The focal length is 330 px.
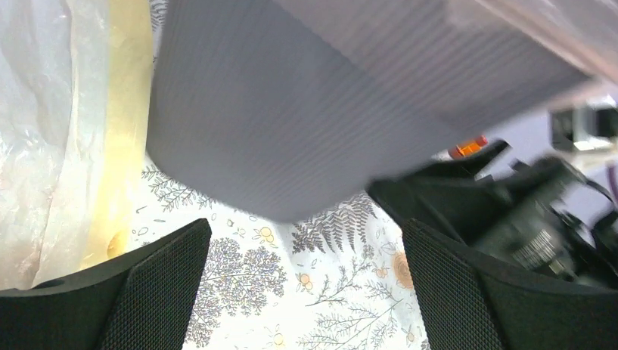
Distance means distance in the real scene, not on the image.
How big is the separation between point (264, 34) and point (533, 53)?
0.11 metres

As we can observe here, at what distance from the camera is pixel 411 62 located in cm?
14.1

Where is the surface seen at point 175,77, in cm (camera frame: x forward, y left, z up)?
(20.4, 8.3, 6.1)

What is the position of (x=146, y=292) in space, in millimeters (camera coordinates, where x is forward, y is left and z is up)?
(92, 46, -34)

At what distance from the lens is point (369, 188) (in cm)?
23.6

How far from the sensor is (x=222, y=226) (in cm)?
29.2

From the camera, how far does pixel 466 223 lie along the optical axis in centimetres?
22.1

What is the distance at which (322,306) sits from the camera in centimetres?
31.3

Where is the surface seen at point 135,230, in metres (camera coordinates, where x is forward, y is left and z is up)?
(0.250, 0.135, -0.043)

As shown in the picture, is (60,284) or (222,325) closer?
(60,284)

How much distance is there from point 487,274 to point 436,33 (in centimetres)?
9.4

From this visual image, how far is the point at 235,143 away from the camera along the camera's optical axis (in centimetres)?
22.8

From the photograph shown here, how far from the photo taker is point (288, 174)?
242 mm

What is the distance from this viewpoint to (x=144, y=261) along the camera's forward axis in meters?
0.09

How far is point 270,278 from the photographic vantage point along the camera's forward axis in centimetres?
29.6

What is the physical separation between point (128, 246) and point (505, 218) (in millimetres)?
270

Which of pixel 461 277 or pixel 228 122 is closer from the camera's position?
pixel 461 277

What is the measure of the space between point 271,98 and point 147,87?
107mm

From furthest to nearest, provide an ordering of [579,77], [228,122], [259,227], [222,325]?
[259,227], [222,325], [228,122], [579,77]

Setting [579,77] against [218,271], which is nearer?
[579,77]

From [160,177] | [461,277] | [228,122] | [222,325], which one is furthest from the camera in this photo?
[160,177]

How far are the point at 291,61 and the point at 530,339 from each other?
142mm

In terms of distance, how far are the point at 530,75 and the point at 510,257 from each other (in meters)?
0.14
